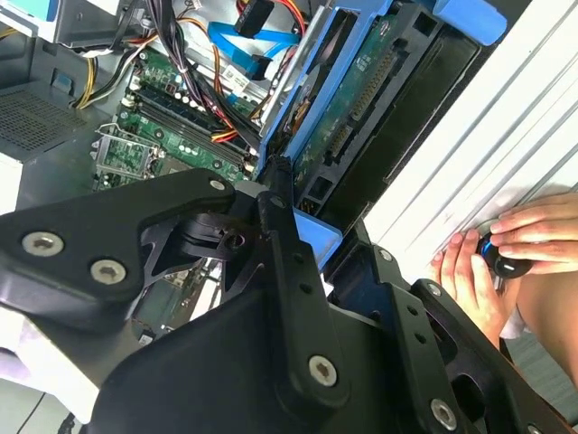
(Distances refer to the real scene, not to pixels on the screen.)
As the crow flies, the spot at (353,287) to the spot at (247,277) is 1.6 inches.
Looking through the camera, the spot at (356,143) is about 4.6 inches away.
Measured from the camera, the spot at (85,51) is 11.6 inches away.
The spot at (353,287) sits 4.9 inches from the camera.
